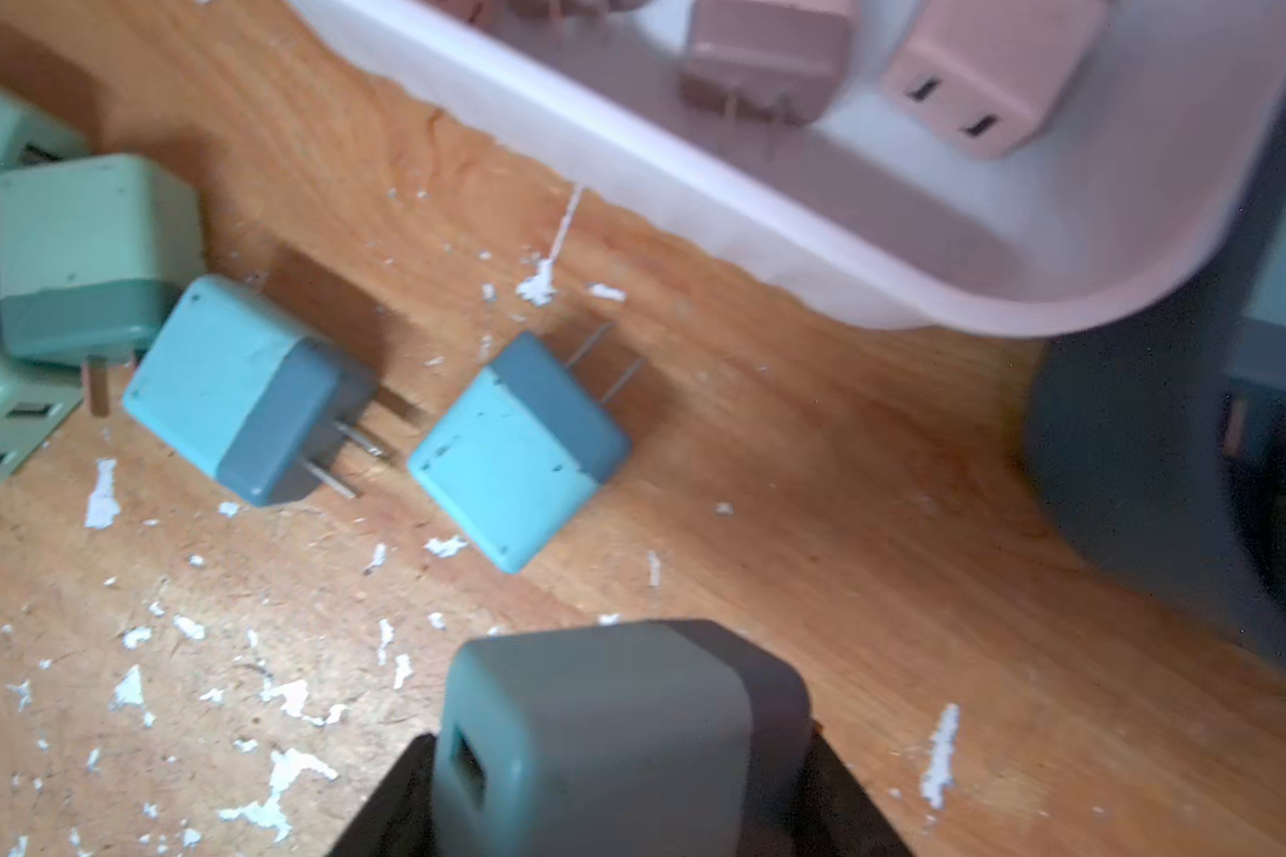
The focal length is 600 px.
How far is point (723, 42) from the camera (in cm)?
14.8
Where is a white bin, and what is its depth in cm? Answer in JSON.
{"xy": [902, 197], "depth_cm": 17.6}
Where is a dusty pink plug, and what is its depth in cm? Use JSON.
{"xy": [771, 30], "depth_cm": 14.8}
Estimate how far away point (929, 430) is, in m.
0.176
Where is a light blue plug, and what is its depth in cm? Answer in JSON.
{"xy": [523, 448], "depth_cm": 14.9}
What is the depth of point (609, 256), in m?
0.177
